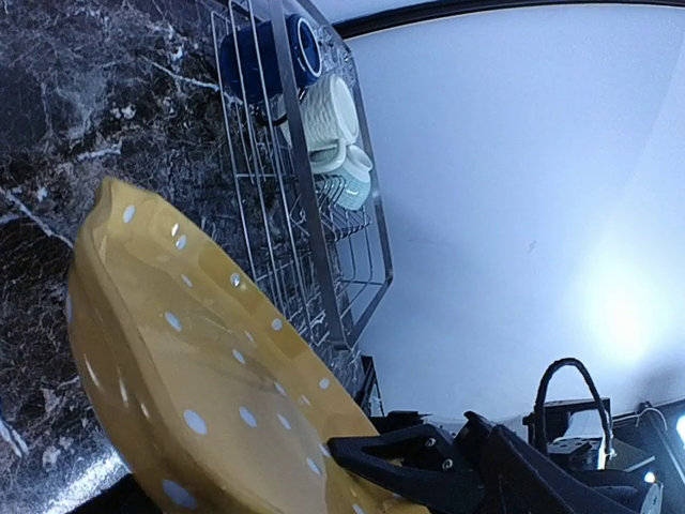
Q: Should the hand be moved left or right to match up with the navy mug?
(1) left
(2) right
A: 1
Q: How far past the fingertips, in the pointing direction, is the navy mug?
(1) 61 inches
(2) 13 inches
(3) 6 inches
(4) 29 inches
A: 2
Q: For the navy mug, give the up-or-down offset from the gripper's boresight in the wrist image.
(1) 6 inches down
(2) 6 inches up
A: 2
